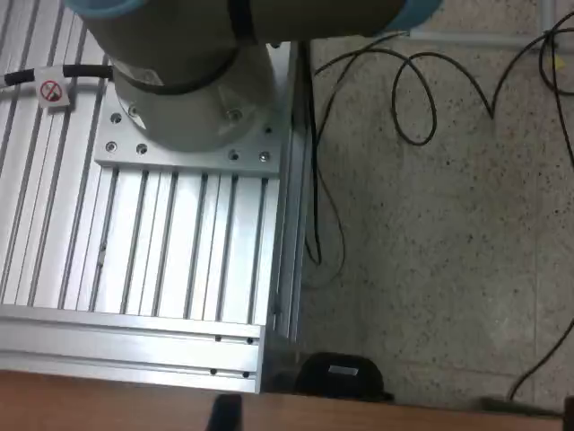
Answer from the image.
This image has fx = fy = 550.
<question>Estimate the distance from the camera to the ribbed metal plate near (135, 260).</question>
<answer>547 millimetres</answer>
<question>Depth to the speckled floor near (448, 251), please.</question>
<answer>1398 millimetres</answer>
<question>depth of the spot at pixel (305, 15)</question>
<answer>365 millimetres</answer>
<question>In this picture, how far from the camera is the spot at pixel (208, 303)?</question>
<answer>529 millimetres</answer>
<question>Measure how far the ribbed metal plate near (135, 260) and the speckled floor near (448, 251) are from each other.</question>
<answer>1022 millimetres</answer>
<question>Need the farther of the spot at pixel (171, 303) and the spot at pixel (535, 283) from the camera.</question>
<answer>the spot at pixel (535, 283)</answer>
<question>Determine whether the spot at pixel (169, 51) or the spot at pixel (510, 364) is closer to the camera.</question>
<answer>the spot at pixel (169, 51)</answer>
<question>how far is the spot at pixel (171, 303) from the spot at pixel (305, 15) in real life</question>
<answer>300 millimetres</answer>
